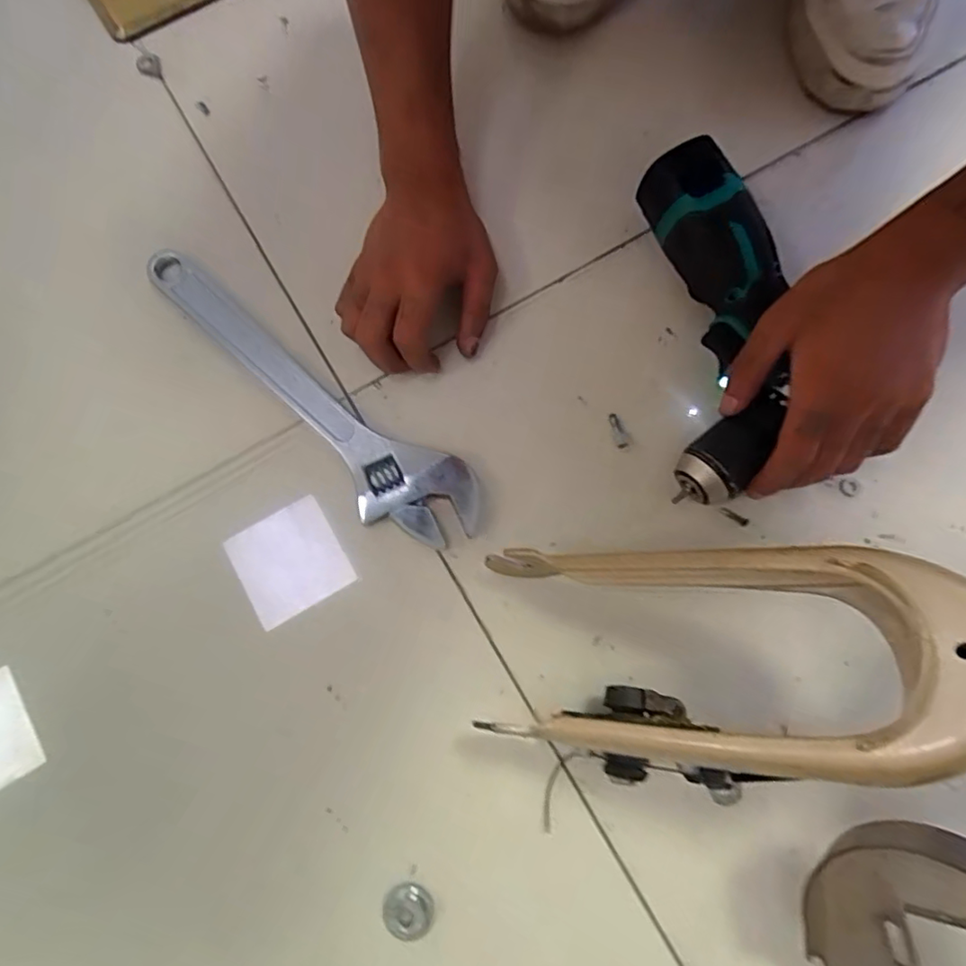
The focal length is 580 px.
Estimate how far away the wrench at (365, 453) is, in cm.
38.9
